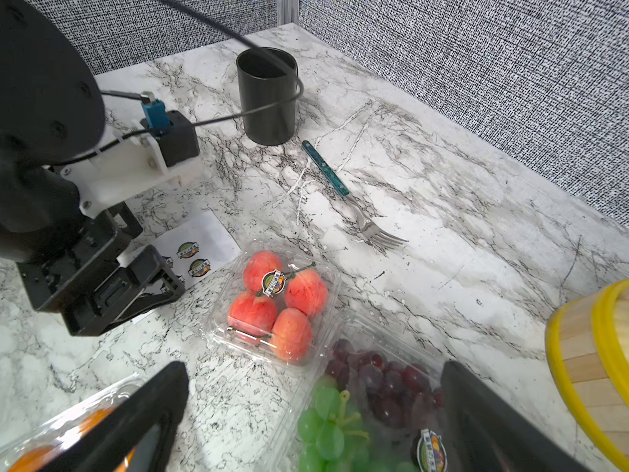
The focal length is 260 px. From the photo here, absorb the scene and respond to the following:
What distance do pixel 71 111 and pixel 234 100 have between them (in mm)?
390

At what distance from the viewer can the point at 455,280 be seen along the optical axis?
320 millimetres

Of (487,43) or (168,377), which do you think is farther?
(487,43)

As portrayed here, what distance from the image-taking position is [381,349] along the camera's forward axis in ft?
0.882

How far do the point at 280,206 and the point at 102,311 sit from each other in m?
0.214

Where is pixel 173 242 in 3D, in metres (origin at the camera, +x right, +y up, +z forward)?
(-0.163, -0.007, 0.308)

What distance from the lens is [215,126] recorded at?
1.400ft

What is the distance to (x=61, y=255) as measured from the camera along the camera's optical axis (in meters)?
0.177

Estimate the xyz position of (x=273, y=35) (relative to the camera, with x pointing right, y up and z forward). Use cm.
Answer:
(-10.0, 45.4, 62.9)

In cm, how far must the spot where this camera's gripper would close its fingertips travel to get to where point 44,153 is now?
14.4

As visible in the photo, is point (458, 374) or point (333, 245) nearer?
point (458, 374)

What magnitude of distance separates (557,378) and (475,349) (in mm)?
78

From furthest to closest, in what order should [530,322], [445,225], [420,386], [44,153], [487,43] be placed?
[487,43], [445,225], [530,322], [420,386], [44,153]

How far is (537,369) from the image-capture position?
27.4 centimetres

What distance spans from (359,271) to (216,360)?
172mm

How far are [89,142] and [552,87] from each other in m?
0.585

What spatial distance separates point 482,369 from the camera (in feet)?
0.882

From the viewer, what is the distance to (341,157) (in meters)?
0.418

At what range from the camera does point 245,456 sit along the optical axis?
0.215m

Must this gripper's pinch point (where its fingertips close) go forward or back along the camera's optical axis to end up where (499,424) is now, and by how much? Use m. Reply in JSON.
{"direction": "back", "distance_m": 0.023}

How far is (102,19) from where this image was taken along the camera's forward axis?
0.486 m

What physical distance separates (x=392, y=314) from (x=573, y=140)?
1.368 ft

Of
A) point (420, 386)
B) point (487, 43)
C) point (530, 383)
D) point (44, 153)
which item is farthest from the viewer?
point (487, 43)

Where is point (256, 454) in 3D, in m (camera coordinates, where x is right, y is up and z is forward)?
(-0.046, -0.163, 0.216)

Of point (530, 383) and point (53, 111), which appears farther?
point (530, 383)

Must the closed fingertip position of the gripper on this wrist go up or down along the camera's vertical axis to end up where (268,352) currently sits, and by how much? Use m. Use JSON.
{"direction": "down", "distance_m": 0.047}

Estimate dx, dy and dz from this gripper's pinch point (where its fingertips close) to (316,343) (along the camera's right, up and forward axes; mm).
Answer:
(1, -40, 141)
